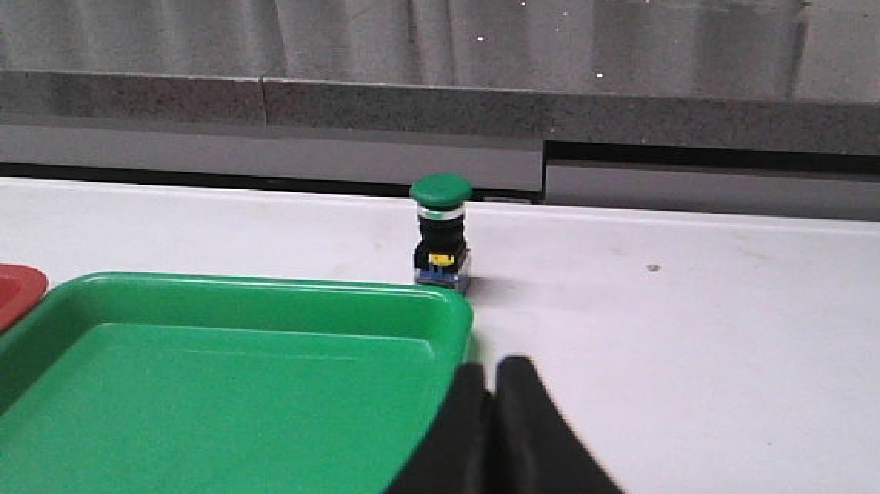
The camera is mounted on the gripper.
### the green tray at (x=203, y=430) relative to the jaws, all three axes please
left: 143 mm, down: 161 mm and forward: 217 mm

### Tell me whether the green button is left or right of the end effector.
left

